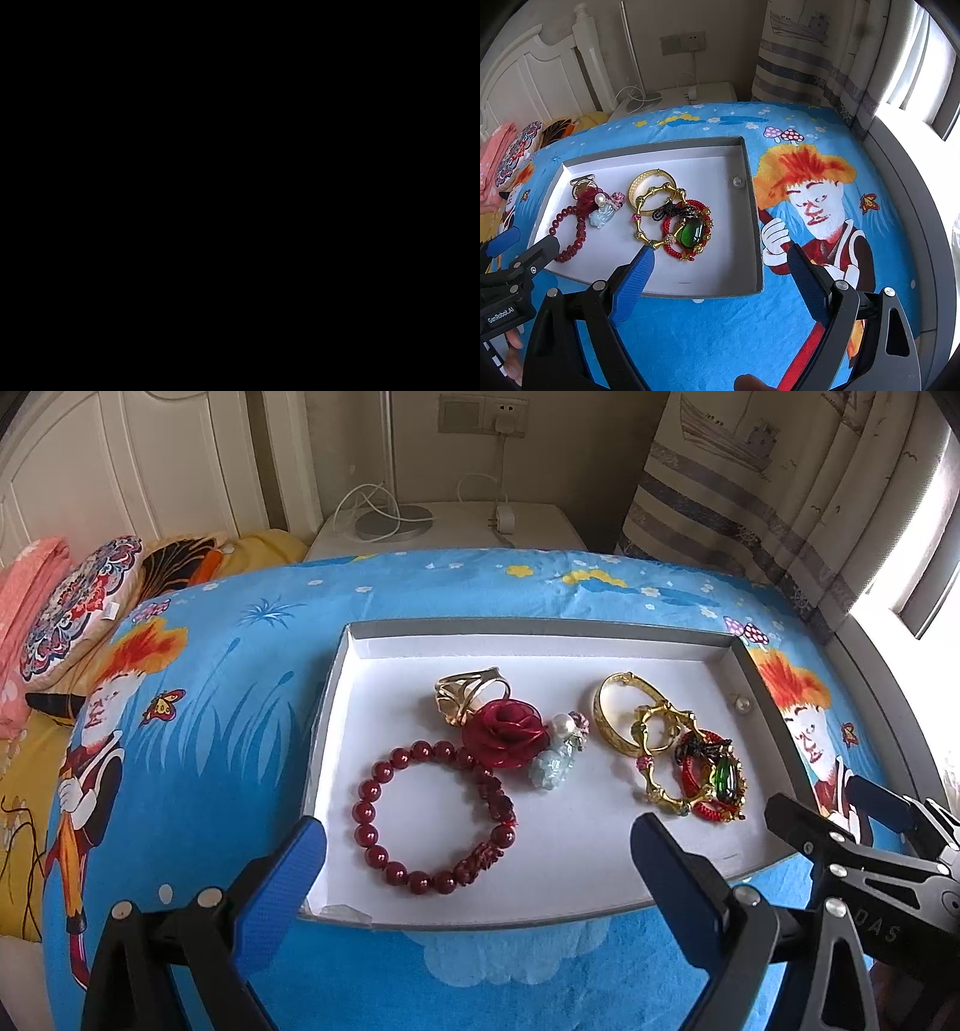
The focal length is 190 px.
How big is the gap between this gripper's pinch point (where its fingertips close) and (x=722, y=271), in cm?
4.2

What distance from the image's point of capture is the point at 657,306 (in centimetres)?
14.4

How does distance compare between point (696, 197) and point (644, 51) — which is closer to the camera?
point (696, 197)

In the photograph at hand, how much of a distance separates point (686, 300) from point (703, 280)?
0.03 metres

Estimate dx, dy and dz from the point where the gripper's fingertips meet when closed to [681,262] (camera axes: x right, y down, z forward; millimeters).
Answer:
(-38, 23, 35)

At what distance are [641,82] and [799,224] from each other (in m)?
0.75

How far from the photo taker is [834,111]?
0.31 m

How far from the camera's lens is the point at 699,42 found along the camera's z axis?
0.53 m

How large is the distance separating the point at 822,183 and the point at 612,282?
0.778 feet

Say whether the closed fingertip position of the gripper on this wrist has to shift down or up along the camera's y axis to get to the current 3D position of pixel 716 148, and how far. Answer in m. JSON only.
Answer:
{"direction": "up", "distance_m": 0.098}

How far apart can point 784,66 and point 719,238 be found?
458 mm

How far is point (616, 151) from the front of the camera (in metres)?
0.22

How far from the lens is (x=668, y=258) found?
16.7 cm

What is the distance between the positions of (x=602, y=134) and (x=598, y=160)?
3.85 inches

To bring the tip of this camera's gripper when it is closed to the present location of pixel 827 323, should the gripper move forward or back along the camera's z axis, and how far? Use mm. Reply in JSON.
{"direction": "back", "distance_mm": 77}

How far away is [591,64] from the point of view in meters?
0.46

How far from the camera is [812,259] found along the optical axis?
16.2cm

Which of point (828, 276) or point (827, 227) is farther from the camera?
point (827, 227)

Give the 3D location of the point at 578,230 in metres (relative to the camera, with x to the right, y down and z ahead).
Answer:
(-0.173, 0.038, 0.174)

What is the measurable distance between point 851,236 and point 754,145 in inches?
6.81

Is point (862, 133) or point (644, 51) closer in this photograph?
point (862, 133)

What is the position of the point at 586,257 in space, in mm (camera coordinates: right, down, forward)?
(-155, 68, 165)

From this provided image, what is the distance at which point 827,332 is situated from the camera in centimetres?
4.2

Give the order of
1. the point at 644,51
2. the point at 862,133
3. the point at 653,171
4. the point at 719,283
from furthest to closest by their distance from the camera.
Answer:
the point at 644,51
the point at 862,133
the point at 653,171
the point at 719,283

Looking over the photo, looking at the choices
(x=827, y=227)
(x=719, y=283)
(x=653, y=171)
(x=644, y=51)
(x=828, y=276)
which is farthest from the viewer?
(x=644, y=51)

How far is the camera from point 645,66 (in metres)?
0.58

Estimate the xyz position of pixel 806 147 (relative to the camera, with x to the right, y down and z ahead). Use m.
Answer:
(0.126, -0.074, 0.244)
